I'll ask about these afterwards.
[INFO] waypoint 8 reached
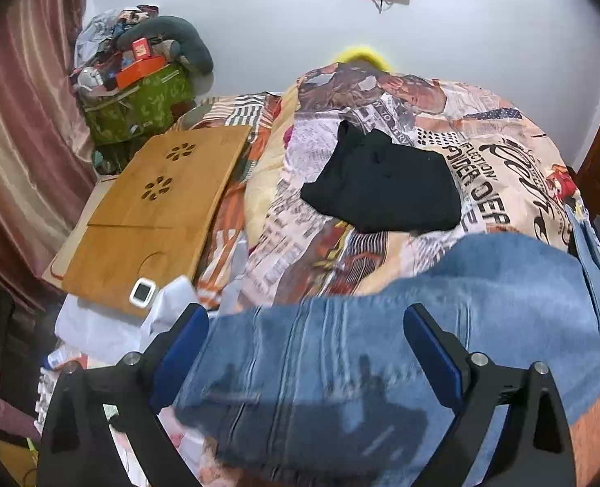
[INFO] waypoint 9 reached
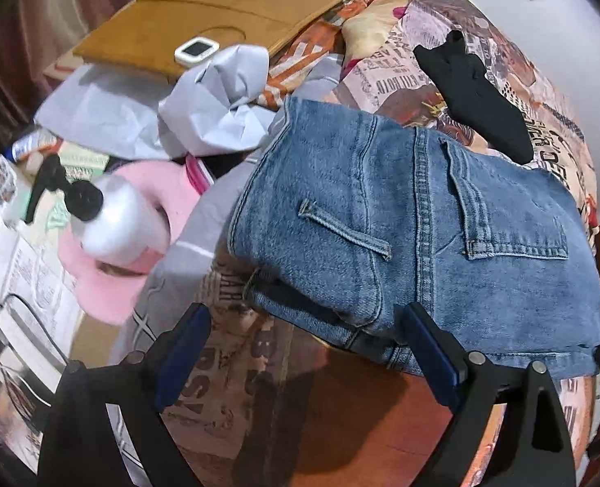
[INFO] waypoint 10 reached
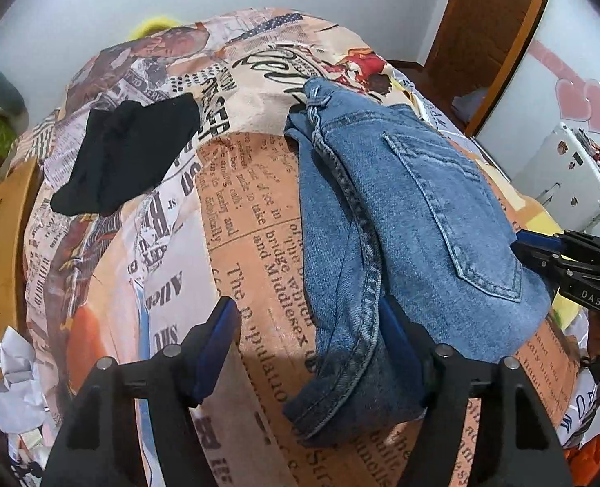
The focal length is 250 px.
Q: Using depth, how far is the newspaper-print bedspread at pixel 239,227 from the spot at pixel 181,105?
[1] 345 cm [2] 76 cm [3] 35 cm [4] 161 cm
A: [3] 35 cm
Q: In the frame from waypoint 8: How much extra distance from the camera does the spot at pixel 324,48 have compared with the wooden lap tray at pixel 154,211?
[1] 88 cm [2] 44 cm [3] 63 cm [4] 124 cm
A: [3] 63 cm
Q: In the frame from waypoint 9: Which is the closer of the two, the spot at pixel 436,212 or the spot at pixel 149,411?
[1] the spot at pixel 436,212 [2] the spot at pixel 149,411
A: [2] the spot at pixel 149,411
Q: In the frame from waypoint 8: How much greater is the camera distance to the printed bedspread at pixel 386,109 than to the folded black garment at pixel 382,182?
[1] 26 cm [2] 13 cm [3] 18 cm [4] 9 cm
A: [4] 9 cm
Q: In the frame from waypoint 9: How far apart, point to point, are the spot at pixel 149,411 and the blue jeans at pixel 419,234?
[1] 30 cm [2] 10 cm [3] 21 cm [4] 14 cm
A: [4] 14 cm
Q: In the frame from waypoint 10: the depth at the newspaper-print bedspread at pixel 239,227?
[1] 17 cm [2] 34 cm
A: [1] 17 cm
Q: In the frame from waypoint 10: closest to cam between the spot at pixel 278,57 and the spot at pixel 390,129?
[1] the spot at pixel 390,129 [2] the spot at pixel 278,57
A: [1] the spot at pixel 390,129
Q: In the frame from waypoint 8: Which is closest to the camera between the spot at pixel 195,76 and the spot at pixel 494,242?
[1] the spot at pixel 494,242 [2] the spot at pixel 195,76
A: [1] the spot at pixel 494,242
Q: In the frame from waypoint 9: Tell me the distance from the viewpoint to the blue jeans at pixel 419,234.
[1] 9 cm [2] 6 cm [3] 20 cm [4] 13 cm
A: [4] 13 cm
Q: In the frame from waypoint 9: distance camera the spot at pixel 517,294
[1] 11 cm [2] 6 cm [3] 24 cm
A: [1] 11 cm
